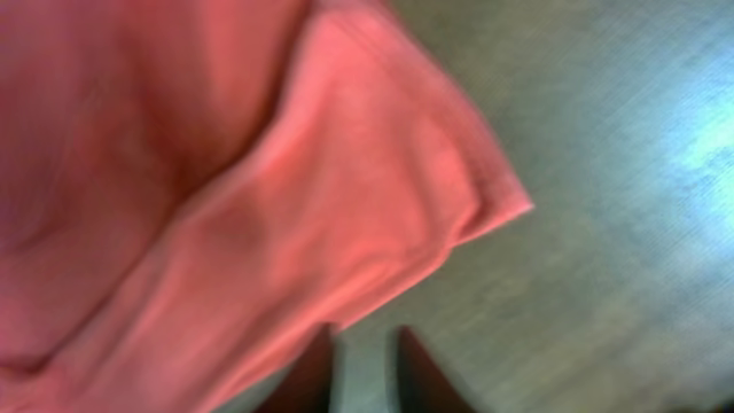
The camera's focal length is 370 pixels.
<question>Should the jaws be shifted right to match up with the fabric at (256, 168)?</question>
<answer>No.</answer>
<question>How far ahead along the tool axis is the fabric from the TCP? Give it in inches.</question>
<answer>6.1 inches.</answer>
